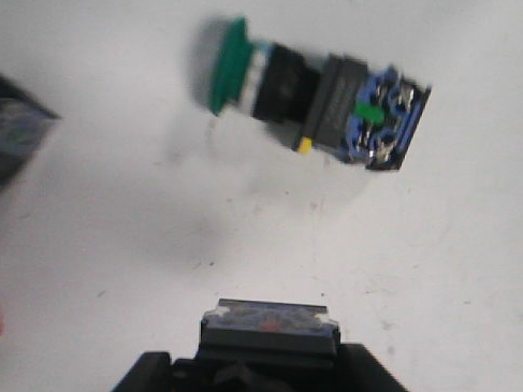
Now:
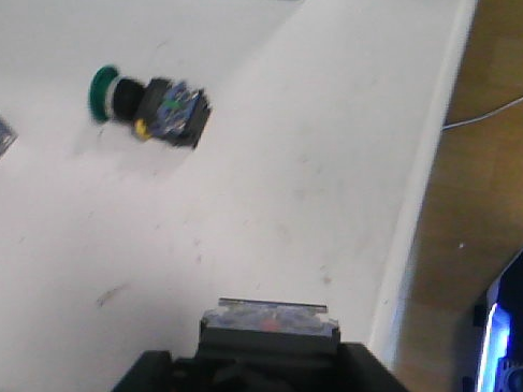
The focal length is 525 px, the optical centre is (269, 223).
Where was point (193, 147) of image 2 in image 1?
[387, 170]
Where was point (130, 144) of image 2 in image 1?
[267, 149]
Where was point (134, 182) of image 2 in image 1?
[279, 217]
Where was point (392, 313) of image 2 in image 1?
out of view
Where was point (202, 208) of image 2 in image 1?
[396, 273]
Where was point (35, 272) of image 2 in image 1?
[128, 353]
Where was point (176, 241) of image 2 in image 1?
[353, 321]
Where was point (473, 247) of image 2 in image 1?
hidden
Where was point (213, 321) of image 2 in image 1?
on the gripper
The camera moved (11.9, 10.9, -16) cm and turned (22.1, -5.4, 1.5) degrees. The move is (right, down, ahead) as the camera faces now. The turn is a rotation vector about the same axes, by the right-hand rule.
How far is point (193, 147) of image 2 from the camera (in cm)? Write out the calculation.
In image 1: (387, 170)
Lens distortion: small
Without the rotation = (387, 170) rotated by (-22.1, 5.4, -1.5) degrees = (447, 374)
Parallax in x = 447 - 193 = 254 px
Pixels from centre = 447 - 269 = 178 px
Depth = (focal length * move right - pixels from centre * move ahead) / parallax = (525 * 11.9 - 178 * (-16)) / 254 = (6247.5 - (-2848)) / 254 = 9095.5 / 254 = 35.8 cm
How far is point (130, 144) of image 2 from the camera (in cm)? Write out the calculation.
In image 1: (267, 149)
Lens distortion: small
Without the rotation = (267, 149) rotated by (-22.1, 5.4, -1.5) degrees = (318, 354)
Parallax in y = 354 - 144 = 210 px
Pixels from centre = 354 - 223 = 131 px
Depth = (focal length * move down - pixels from centre * move ahead) / parallax = (525 * 10.9 - 131 * (-16)) / 210 = (5722.5 - (-2096)) / 210 = 7818.5 / 210 = 37.2 cm
